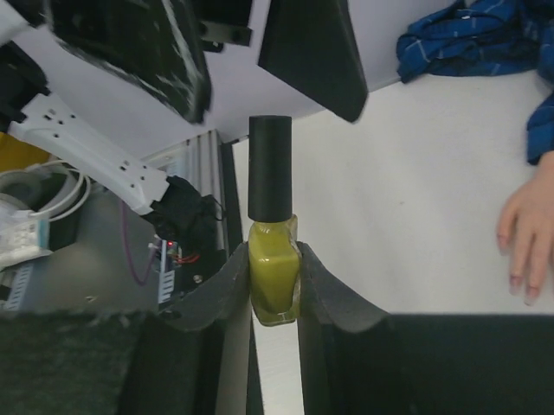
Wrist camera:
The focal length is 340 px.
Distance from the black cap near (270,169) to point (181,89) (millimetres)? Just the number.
38
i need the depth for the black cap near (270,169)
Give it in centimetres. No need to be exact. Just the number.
11
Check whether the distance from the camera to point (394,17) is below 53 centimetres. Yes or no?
no
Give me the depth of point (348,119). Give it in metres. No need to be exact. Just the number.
0.15
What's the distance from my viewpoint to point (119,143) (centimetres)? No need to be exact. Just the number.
80
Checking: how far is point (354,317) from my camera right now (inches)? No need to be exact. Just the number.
3
